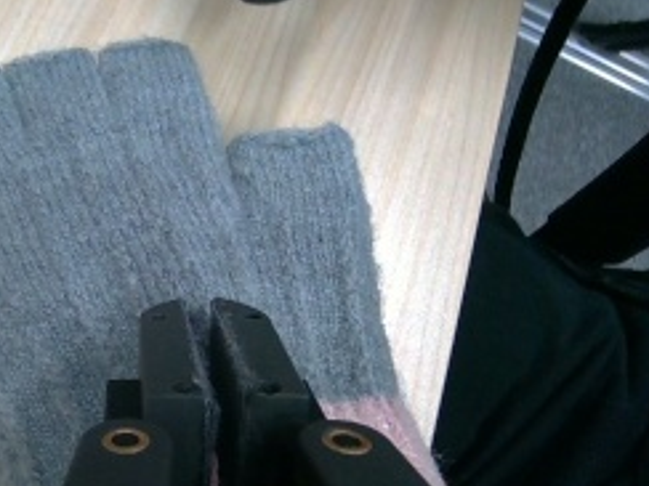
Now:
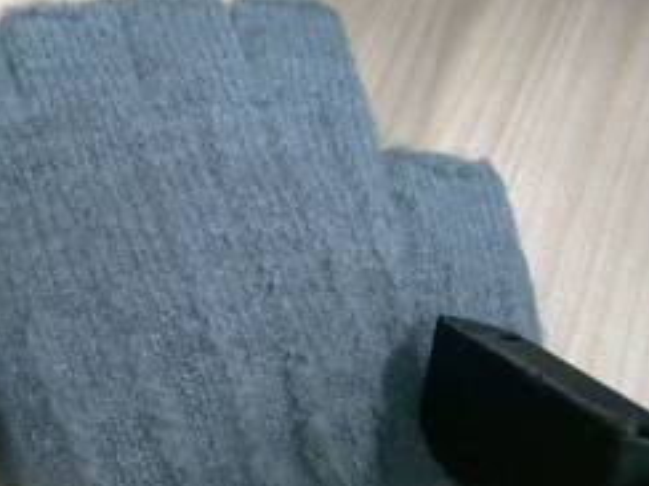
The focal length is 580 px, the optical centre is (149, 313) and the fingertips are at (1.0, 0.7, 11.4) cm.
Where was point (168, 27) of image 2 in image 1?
[45, 83]
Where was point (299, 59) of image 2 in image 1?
[150, 88]
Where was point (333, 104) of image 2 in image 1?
[179, 117]
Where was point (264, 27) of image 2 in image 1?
[122, 69]
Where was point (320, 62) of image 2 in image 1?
[168, 87]
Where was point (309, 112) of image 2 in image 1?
[159, 127]
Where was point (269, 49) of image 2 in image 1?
[126, 85]
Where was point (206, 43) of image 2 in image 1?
[74, 90]
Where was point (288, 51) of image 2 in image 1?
[141, 84]
